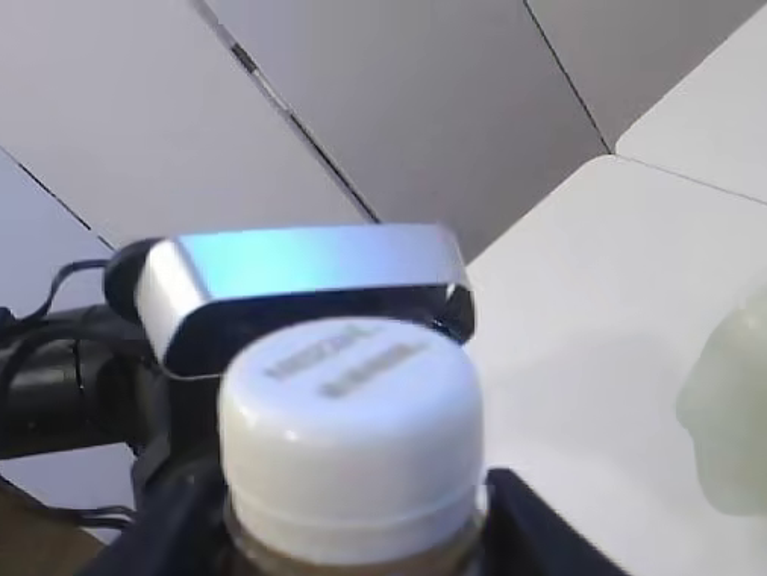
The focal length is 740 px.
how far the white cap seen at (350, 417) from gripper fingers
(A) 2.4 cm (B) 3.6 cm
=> (B)
